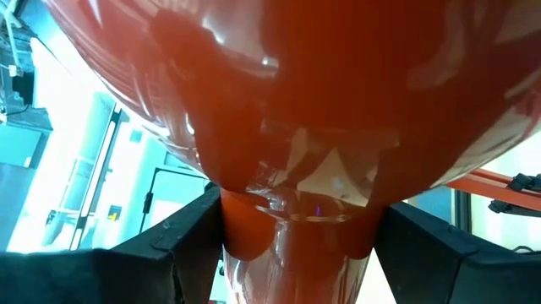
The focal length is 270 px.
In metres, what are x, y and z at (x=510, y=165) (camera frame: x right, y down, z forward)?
(0.442, 0.019, 0.504)

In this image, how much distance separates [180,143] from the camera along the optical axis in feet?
0.21

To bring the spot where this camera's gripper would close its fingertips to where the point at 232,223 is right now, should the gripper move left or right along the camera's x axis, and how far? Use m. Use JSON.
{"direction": "left", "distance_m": 0.023}

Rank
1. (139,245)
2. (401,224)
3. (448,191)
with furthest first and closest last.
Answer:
(448,191)
(401,224)
(139,245)

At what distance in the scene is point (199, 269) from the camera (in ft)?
0.24

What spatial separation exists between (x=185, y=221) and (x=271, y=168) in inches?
1.16

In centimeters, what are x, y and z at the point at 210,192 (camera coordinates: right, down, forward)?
(-2.2, 1.3, 9.8)

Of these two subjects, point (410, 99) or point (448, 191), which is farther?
point (448, 191)

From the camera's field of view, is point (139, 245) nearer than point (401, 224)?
Yes

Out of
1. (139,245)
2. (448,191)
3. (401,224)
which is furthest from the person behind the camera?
(448,191)

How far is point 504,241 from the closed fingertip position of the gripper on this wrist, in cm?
57.1

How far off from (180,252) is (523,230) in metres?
0.61

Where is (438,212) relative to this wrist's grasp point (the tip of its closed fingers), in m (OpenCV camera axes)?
(0.360, 0.110, 0.497)

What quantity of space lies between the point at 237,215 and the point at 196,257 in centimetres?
1.7

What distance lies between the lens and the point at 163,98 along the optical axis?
0.188ft

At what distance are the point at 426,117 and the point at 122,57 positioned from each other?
6.0 centimetres

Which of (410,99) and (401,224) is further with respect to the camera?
(401,224)

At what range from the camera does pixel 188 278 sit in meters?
0.07

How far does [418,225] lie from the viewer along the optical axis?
0.07 meters

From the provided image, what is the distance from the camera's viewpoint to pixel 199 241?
0.234 feet

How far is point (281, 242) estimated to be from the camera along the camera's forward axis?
7.8 centimetres

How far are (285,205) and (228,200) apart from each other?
0.83 inches

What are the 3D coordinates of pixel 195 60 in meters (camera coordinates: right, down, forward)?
(-0.014, -0.017, 0.050)

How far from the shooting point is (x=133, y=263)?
0.143 feet

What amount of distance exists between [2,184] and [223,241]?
3.94 metres

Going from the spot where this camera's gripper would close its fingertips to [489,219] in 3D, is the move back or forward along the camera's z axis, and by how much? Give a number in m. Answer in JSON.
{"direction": "forward", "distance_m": 0.409}

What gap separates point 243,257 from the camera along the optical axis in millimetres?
87
